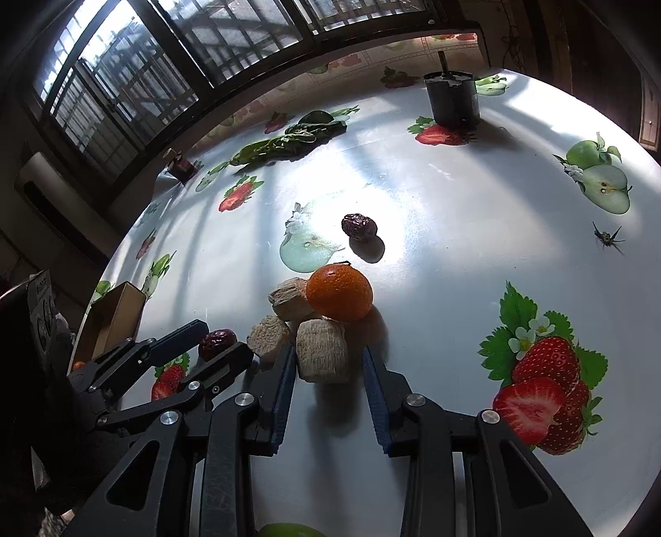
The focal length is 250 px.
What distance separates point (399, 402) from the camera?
3.1 inches
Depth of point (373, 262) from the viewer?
6.4 inches
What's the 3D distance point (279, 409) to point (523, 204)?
7.6 inches
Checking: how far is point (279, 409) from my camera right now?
3.0 inches
